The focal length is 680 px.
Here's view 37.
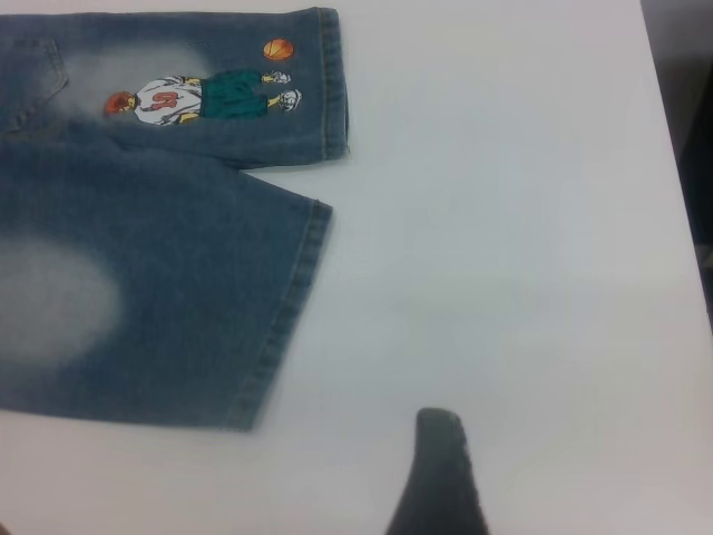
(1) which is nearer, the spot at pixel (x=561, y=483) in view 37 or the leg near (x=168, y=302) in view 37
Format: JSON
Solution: {"estimate": "spot at pixel (x=561, y=483) in view 37"}
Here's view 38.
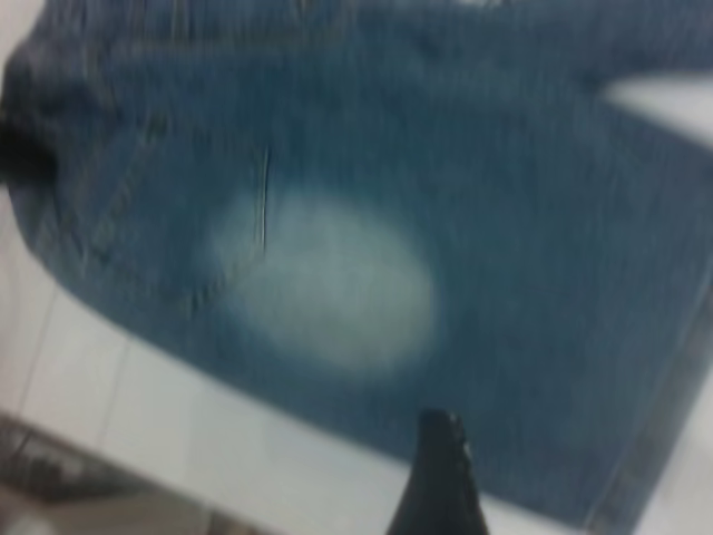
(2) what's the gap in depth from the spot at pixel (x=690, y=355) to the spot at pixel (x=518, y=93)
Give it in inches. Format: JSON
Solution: {"estimate_in": 2.3}
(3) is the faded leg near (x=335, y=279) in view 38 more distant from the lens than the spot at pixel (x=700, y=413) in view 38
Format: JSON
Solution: {"estimate": true}
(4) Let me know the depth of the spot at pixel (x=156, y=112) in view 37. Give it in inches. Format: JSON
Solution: {"estimate_in": 23.0}
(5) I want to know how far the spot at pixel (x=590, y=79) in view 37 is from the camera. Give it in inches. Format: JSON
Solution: {"estimate_in": 23.0}
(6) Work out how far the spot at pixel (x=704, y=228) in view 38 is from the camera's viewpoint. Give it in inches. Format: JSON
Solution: {"estimate_in": 12.2}
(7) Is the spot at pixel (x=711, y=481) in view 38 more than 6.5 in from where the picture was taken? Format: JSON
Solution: {"estimate": true}
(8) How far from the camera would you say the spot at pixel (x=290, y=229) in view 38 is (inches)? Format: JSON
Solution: {"estimate_in": 16.4}
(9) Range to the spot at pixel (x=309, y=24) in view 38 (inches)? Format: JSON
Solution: {"estimate_in": 17.3}
